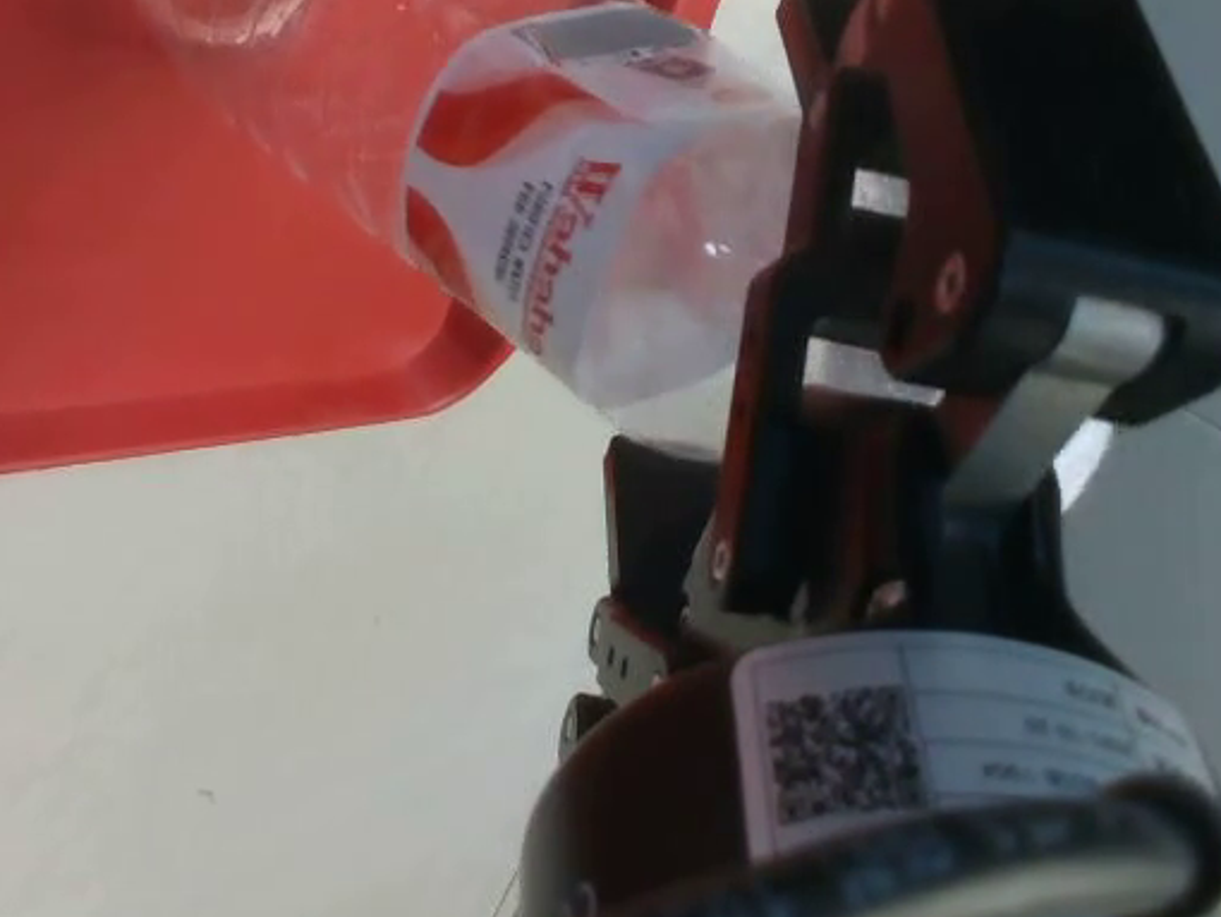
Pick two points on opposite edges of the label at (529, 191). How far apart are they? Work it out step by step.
True span ≈ 6.2 cm
Edge pixels: (453, 293), (664, 14)
Apparent span = √((664 − 453)² + (293 − 14)²) = 350 px
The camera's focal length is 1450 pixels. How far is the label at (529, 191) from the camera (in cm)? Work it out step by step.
Depth = focal length × true span / apparent span = 1450 × 6.2 / 350 = 25.7 cm
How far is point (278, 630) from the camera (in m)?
0.511
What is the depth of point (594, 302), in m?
0.230
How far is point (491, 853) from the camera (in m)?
0.751
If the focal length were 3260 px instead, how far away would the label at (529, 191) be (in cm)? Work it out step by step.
Depth = focal length × true span / apparent span = 3260 × 6.2 / 350 = 57.7 cm
